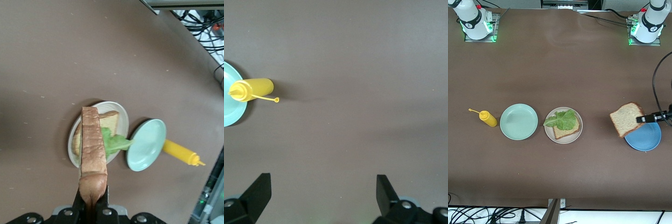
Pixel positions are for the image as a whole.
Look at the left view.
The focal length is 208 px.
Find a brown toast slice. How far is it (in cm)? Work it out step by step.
Location: (93, 153)
Edge pixels: (80, 175), (107, 176)
Apparent size = sqrt((107 - 80)^2 + (176 - 175)^2) = 27 px
Physical size ≈ 1.8 cm
Depth = focal length * physical size / apparent size = 208 * 1.8 / 27 = 13.9 cm
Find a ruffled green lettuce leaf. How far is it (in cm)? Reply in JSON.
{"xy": [115, 142], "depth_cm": 57.5}
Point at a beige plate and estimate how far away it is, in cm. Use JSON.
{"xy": [70, 147], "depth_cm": 50.3}
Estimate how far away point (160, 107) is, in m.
0.740
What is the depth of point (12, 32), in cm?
35.1
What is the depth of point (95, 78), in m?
0.503
